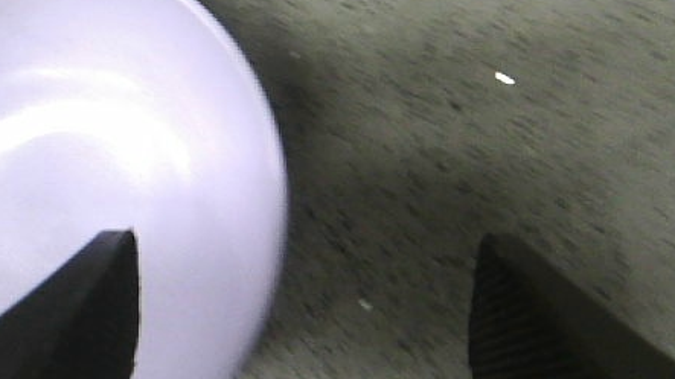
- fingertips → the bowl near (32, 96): 13.9 cm
